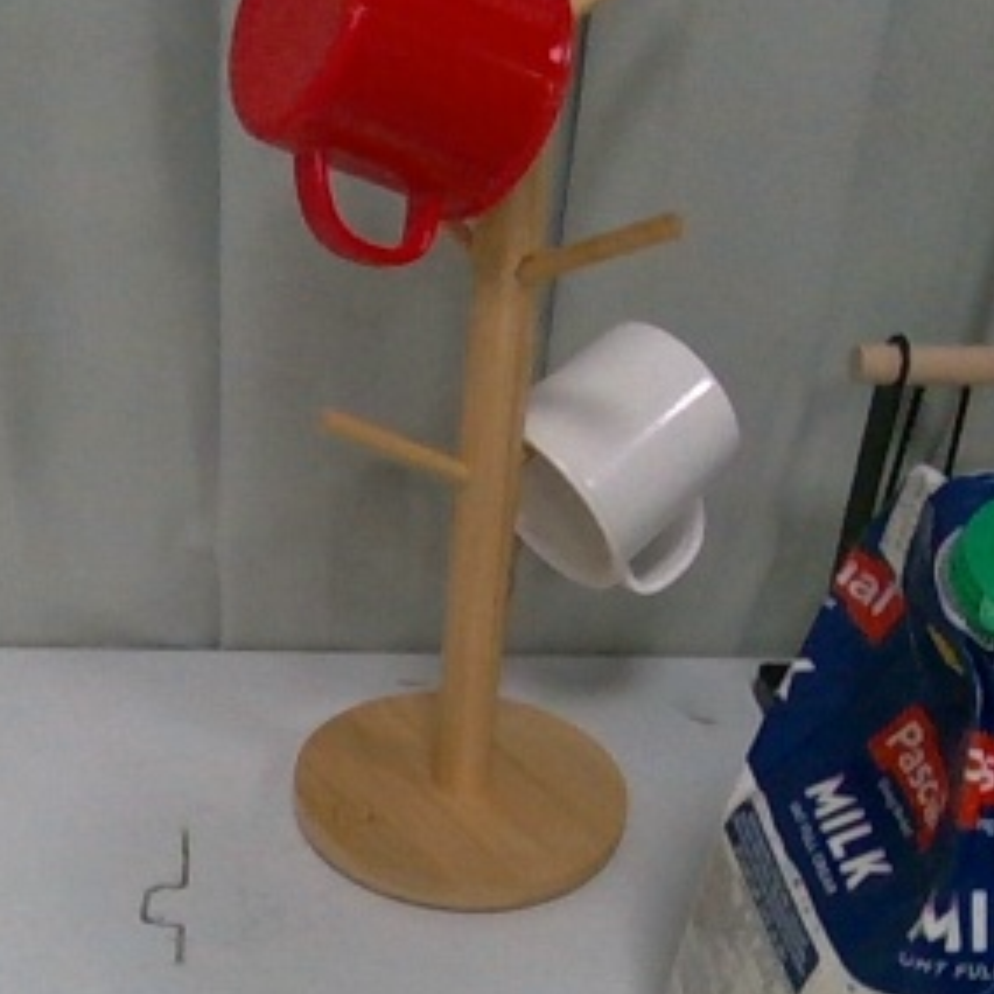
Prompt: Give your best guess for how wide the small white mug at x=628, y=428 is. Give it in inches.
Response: 2.6 inches

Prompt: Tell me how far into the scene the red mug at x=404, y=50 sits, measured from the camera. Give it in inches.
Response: 13.4 inches

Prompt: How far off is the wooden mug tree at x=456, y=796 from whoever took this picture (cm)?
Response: 51.5 centimeters

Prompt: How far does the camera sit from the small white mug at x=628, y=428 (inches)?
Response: 17.9 inches

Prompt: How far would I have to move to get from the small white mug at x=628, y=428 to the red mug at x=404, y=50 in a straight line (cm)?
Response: 15.7 centimeters

